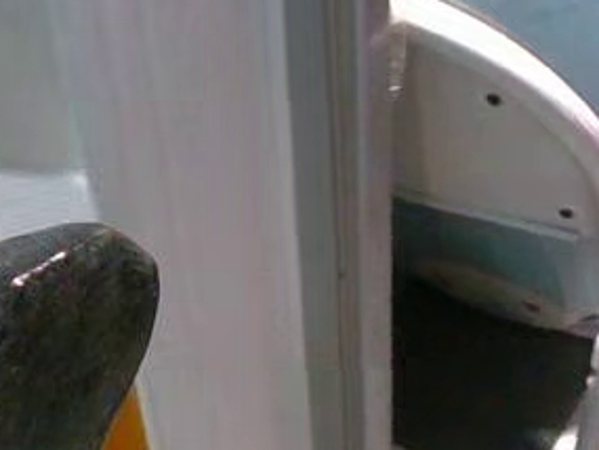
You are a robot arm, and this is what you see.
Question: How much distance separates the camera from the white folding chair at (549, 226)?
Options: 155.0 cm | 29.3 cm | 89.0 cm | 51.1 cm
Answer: 51.1 cm

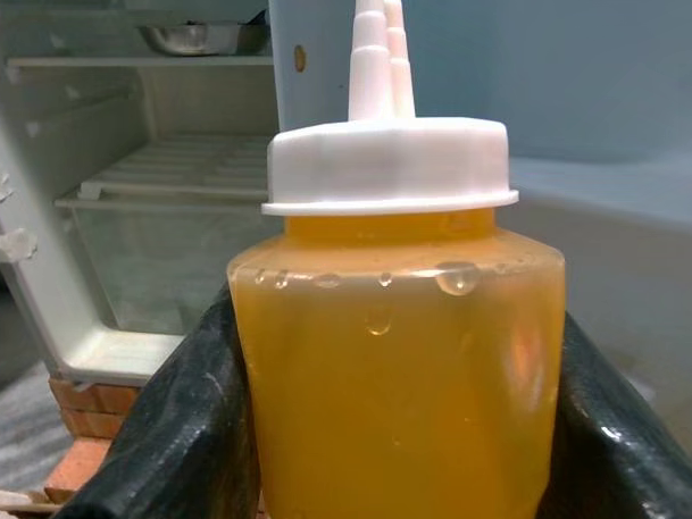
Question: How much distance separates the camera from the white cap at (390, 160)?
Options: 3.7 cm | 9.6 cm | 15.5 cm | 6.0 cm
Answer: 6.0 cm

